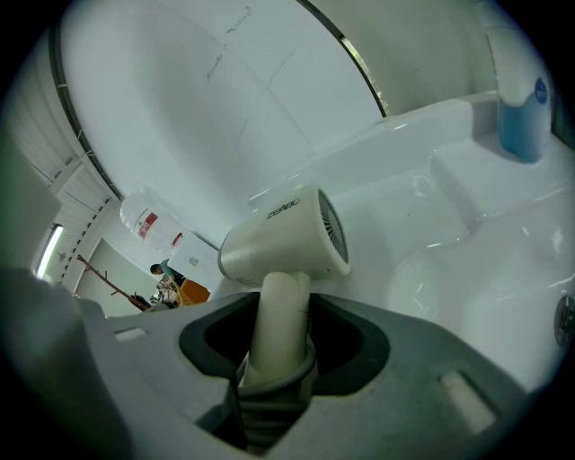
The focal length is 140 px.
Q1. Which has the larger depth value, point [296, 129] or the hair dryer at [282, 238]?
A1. point [296, 129]

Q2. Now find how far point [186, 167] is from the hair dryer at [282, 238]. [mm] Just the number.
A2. 399

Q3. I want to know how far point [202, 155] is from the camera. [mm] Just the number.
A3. 252

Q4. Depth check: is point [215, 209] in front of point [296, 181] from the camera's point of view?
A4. No.

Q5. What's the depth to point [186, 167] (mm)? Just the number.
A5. 308

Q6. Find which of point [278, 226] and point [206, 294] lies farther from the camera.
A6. point [206, 294]

